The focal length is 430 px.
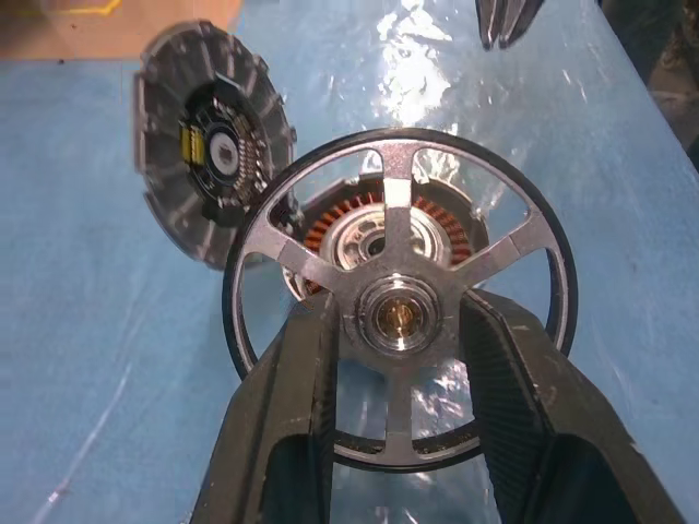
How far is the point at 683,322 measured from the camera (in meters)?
0.188

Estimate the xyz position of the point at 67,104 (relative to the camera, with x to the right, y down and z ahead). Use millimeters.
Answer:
(-239, -138, 355)

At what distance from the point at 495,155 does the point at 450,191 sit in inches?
4.77

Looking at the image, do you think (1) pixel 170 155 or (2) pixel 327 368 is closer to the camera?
(2) pixel 327 368

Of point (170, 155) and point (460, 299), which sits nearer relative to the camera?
point (460, 299)

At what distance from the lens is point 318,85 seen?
13.44 inches

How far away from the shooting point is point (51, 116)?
1.131 ft

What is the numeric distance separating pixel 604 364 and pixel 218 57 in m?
0.201

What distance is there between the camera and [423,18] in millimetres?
401

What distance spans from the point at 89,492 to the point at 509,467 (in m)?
0.175

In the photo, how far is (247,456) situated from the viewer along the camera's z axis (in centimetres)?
5.6

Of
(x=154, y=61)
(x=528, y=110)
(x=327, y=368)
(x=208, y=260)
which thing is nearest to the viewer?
(x=327, y=368)

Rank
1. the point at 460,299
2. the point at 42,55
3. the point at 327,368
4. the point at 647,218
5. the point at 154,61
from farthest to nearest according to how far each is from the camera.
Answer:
the point at 42,55 → the point at 647,218 → the point at 154,61 → the point at 460,299 → the point at 327,368

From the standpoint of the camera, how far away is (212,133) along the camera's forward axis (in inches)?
6.50

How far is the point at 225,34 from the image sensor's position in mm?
163

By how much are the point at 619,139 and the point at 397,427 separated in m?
0.263

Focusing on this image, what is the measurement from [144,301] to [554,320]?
0.667ft

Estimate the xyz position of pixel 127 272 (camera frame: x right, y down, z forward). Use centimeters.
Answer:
(-12.6, 0.3, 23.9)

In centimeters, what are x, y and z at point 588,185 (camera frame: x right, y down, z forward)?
(13.8, -4.8, 24.6)

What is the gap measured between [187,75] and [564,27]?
1.179 ft

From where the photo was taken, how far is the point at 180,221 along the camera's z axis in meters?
0.143

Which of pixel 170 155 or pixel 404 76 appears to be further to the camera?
pixel 404 76

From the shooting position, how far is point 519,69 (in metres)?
0.332
